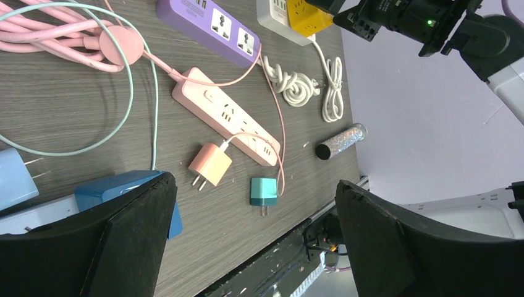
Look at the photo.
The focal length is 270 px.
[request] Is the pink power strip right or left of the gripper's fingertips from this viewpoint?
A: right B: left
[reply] B
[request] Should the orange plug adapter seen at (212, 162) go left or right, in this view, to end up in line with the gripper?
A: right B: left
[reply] A
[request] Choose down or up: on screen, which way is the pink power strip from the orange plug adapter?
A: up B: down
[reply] A
